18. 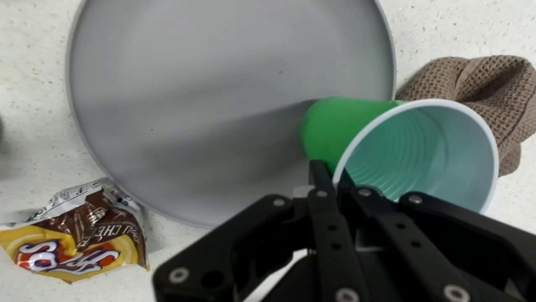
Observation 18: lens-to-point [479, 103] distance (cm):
25.1
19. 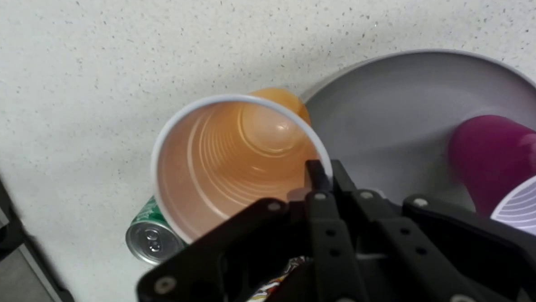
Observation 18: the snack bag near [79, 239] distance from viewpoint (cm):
27.0
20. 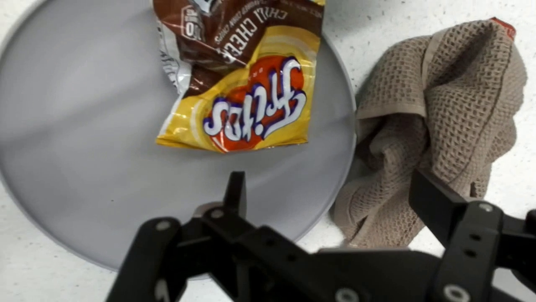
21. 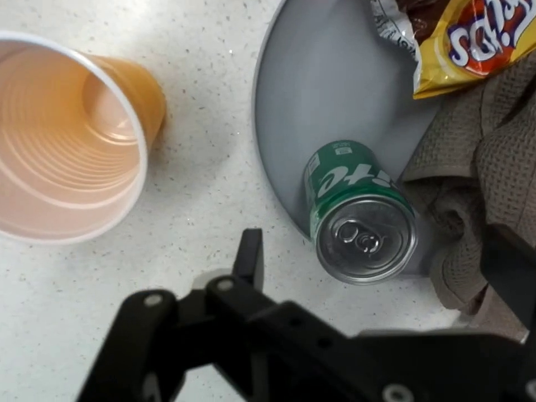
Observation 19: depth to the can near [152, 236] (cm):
28.3
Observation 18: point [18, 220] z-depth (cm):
29.7
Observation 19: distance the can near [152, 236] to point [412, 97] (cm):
25.7
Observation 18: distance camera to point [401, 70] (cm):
27.5
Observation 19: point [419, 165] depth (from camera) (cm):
32.5
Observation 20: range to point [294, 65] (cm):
22.1
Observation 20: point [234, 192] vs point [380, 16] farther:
point [380, 16]
